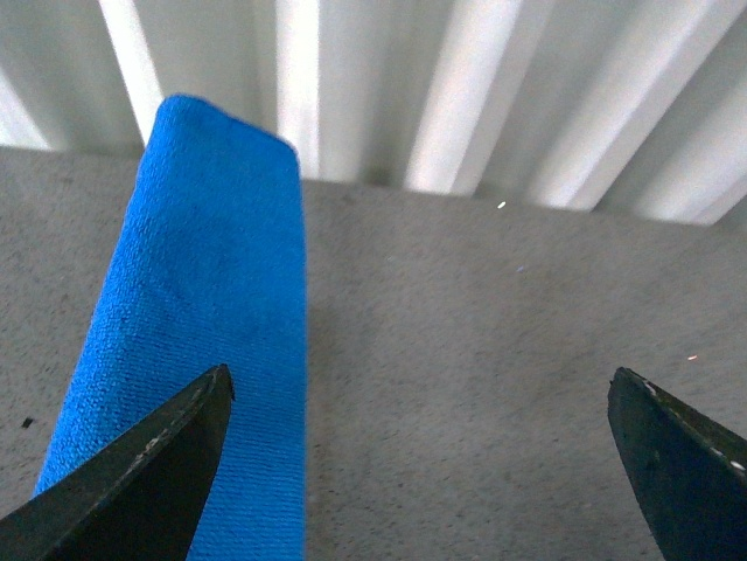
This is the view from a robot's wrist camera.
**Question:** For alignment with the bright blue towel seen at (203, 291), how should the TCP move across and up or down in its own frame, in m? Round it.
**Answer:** 0.09 metres left, 0.05 metres down

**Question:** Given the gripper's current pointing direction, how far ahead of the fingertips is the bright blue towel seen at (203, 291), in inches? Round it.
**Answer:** 5 inches

